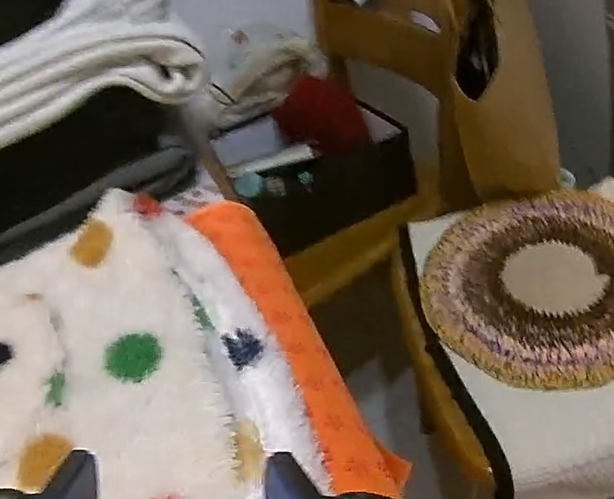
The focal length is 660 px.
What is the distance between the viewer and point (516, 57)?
0.846 meters

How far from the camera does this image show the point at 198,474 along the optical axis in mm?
284

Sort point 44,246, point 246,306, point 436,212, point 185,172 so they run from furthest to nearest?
point 436,212 > point 185,172 > point 44,246 > point 246,306

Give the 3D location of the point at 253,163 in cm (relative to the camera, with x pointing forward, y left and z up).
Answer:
(93.2, 7.4, 12.2)

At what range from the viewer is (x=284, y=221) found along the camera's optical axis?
0.953 meters

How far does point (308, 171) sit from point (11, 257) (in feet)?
1.685

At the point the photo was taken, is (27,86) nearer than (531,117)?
Yes

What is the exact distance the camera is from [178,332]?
359 mm

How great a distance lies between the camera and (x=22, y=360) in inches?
14.11

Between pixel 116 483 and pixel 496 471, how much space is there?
1.581 ft

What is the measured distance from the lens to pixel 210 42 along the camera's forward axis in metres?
1.201

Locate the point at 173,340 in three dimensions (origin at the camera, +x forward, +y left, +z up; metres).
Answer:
(0.355, 0.073, -0.050)

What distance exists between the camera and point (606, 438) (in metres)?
0.644

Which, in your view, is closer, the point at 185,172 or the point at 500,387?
the point at 185,172

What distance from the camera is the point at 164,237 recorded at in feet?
1.417

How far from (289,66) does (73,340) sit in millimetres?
849

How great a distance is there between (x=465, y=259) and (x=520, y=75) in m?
0.262

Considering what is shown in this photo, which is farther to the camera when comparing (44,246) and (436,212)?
(436,212)

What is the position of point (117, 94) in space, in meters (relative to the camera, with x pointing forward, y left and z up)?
(0.497, 0.146, 0.125)

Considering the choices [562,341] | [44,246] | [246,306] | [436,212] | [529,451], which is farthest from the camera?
[436,212]

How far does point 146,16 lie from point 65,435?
0.352 metres

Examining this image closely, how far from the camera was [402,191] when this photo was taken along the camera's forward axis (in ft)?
3.420

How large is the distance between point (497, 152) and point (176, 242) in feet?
1.941
